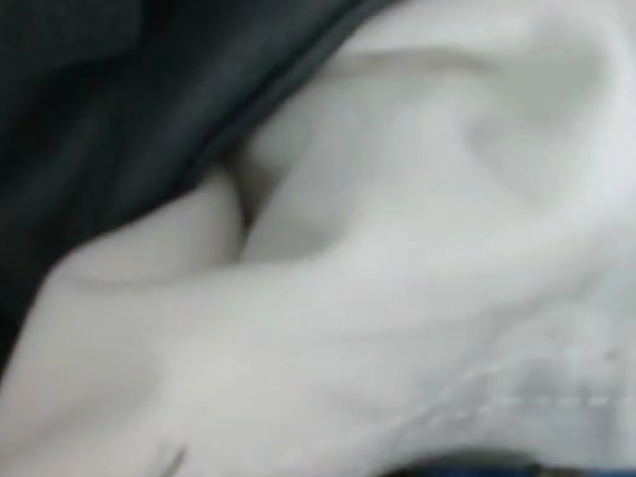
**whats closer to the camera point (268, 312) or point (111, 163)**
Point (268, 312).

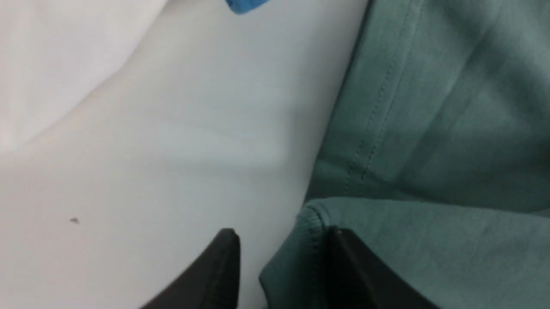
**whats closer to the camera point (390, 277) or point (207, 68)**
Point (390, 277).

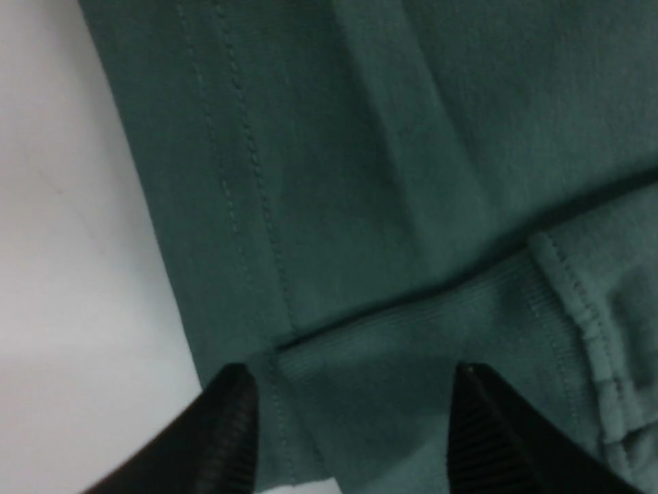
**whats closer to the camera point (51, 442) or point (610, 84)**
Point (610, 84).

